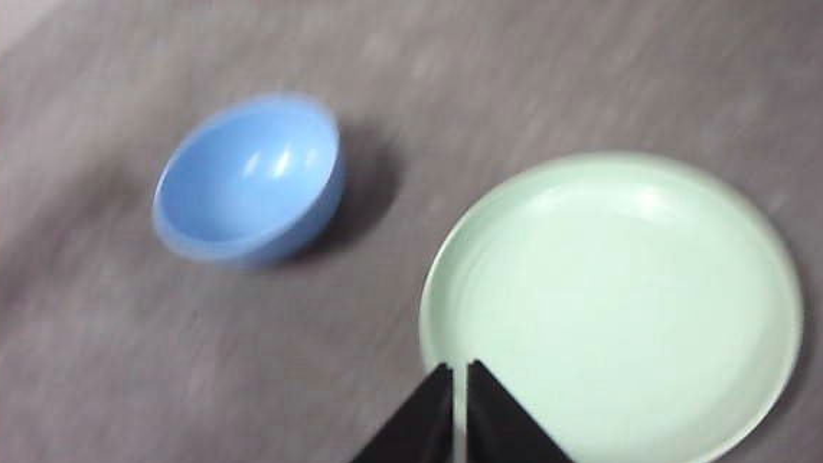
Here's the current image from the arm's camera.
Image-space vertical direction needed to move the blue bowl at pixel column 251, row 186 onto the green plate at pixel column 616, row 283: up or down?
(a) down (b) up
-> a
Which side of the image would the blue bowl at pixel column 251, row 186 move toward on its way to the green plate at pixel column 616, row 283, the left or the right?
(a) right (b) left
-> a
